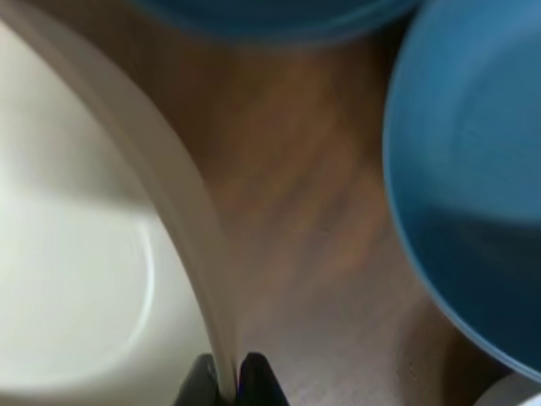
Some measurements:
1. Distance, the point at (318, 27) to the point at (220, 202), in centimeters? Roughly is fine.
10 cm
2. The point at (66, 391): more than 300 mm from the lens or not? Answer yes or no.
no
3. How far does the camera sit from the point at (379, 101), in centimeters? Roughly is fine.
23 cm
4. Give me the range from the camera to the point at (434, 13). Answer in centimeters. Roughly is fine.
17 cm
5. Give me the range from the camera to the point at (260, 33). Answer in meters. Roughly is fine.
0.18 m
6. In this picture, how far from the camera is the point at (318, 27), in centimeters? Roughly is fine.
18 cm
